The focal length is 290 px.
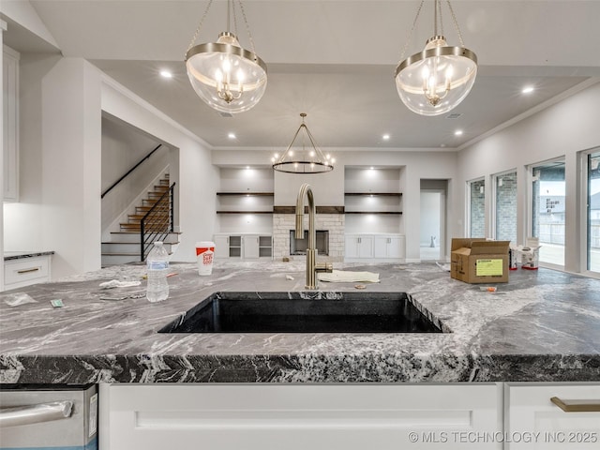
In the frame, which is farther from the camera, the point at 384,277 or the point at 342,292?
the point at 384,277

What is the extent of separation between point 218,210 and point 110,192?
2.51 metres

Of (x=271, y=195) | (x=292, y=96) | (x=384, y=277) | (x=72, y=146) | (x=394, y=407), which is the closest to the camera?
(x=394, y=407)

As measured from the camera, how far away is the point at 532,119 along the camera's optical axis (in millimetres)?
4566

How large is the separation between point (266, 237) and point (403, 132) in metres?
4.03

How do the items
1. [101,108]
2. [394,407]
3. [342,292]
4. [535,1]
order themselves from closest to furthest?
[394,407], [342,292], [535,1], [101,108]

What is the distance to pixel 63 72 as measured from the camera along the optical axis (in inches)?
112

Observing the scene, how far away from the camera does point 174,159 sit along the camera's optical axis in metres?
5.44

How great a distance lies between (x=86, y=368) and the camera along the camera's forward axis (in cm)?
63

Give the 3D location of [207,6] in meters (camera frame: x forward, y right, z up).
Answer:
(2.41, -0.77, 1.82)

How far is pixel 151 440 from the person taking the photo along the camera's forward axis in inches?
25.8

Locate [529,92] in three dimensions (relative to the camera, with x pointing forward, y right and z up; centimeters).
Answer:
(391, 310, 179)

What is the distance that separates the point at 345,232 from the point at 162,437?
736 cm

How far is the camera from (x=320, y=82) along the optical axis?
3.63 m

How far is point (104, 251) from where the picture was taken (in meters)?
5.02

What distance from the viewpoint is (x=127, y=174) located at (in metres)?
6.25

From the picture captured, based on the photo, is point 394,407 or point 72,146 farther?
point 72,146

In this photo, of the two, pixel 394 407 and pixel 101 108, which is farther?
pixel 101 108

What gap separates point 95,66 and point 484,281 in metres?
3.90

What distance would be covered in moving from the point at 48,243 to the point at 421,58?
140 inches

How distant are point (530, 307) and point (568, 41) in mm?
2899

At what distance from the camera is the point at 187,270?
1755 millimetres

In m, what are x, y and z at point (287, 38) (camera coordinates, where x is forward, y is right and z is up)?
(2.62, -0.11, 1.68)
